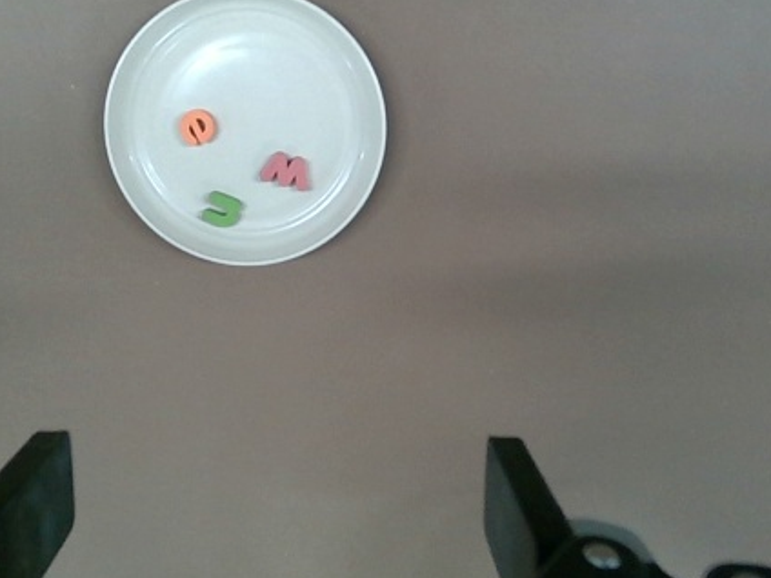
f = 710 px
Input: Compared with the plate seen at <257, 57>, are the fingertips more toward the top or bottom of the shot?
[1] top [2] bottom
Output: 2
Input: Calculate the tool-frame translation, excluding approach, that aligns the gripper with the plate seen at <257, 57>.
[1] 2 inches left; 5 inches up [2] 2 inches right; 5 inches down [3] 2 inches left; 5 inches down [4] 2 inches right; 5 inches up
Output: 1
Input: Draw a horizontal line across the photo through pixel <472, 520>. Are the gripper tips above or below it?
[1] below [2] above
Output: 2
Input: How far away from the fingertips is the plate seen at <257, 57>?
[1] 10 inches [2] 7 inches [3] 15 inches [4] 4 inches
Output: 3
